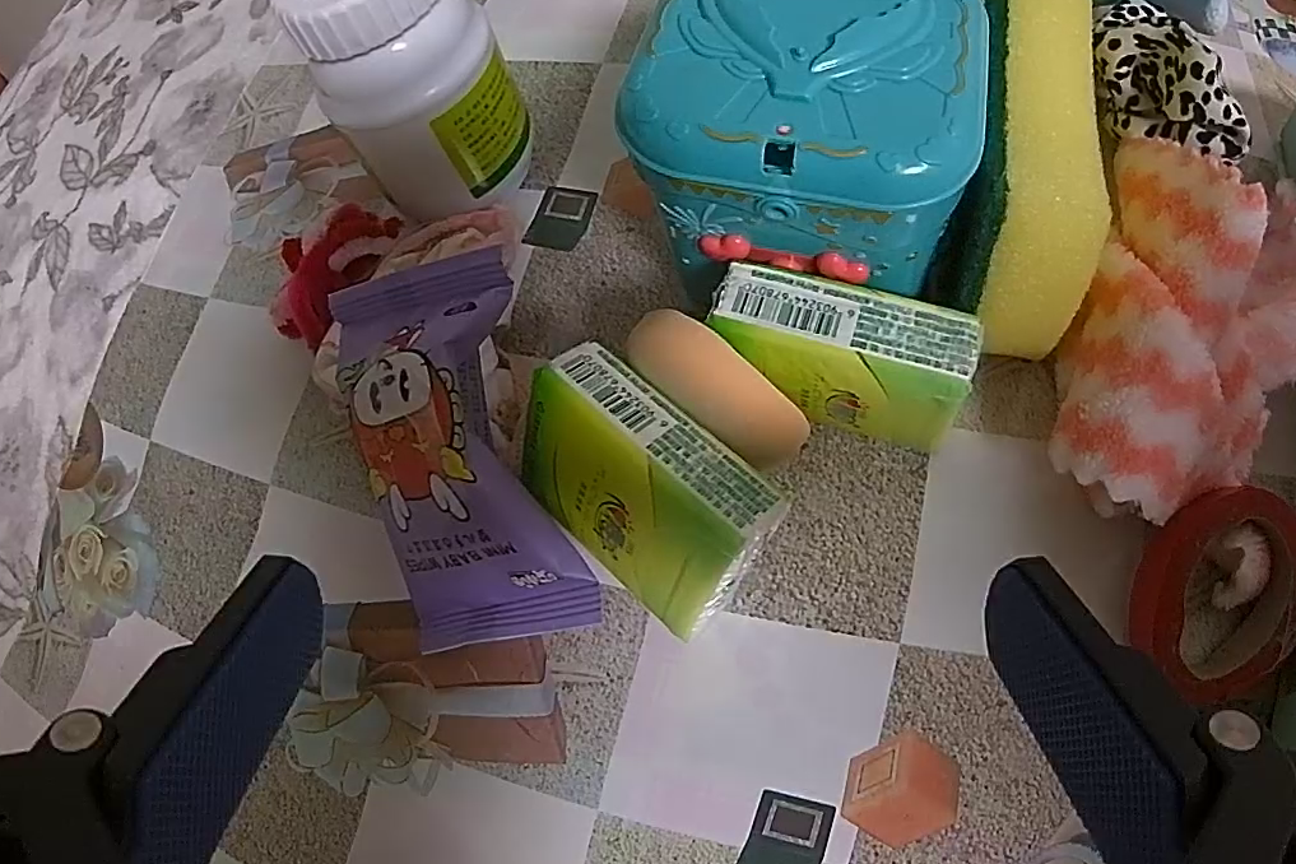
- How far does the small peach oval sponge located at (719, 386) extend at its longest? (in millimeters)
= 48
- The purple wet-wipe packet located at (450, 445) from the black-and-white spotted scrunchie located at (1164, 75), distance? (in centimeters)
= 21.7
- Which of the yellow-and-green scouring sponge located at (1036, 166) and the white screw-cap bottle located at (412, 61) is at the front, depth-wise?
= yellow-and-green scouring sponge
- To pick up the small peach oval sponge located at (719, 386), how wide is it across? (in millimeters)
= 18
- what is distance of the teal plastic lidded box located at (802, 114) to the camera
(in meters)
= 0.154
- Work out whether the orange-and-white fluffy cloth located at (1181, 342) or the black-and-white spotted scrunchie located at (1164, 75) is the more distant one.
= black-and-white spotted scrunchie
